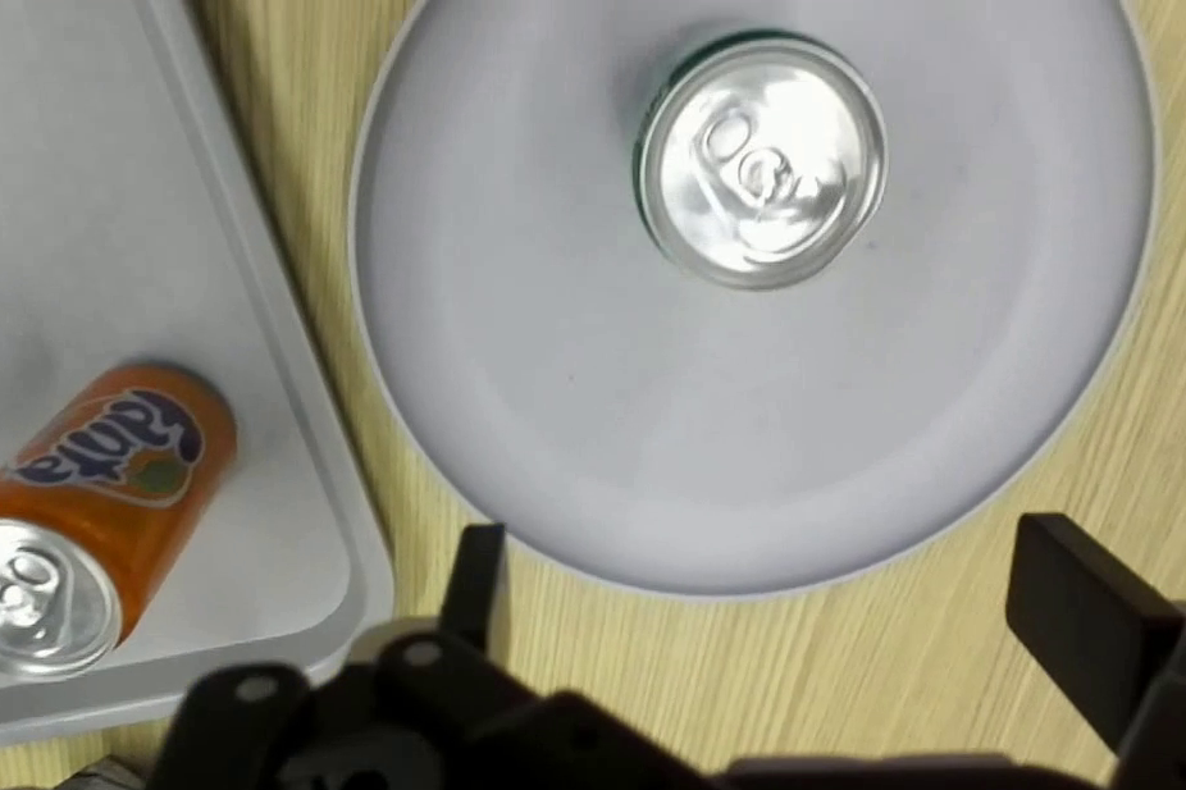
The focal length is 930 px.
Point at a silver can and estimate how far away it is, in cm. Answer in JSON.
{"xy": [761, 138], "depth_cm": 20.4}
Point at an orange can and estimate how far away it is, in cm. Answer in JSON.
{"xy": [49, 555], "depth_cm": 24.9}
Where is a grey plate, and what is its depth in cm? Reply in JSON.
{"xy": [721, 439], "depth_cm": 35.5}
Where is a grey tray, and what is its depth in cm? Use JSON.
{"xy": [16, 241], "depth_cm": 31.2}
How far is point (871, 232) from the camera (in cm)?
32.0
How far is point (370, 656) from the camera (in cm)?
11.6
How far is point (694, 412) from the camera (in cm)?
35.0
